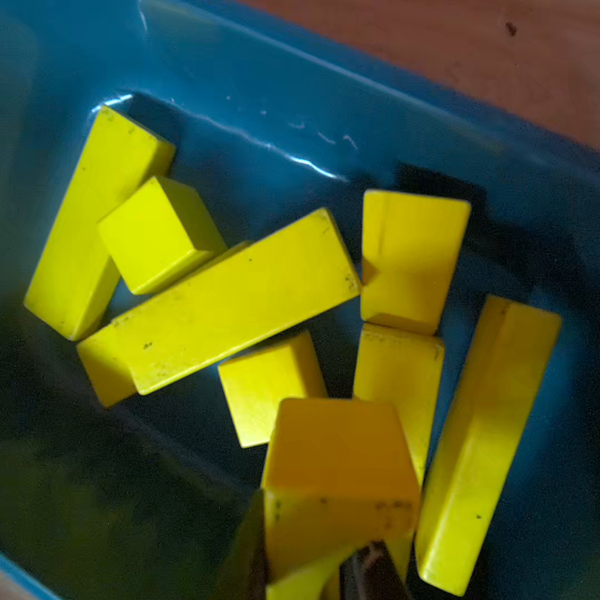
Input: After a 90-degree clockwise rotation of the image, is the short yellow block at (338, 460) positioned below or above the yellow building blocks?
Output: below
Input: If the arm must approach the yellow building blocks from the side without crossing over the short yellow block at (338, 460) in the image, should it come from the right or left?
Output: left
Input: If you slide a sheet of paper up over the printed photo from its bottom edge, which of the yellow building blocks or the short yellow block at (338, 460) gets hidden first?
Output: the short yellow block
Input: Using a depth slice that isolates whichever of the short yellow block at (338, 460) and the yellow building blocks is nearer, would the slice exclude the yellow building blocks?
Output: yes
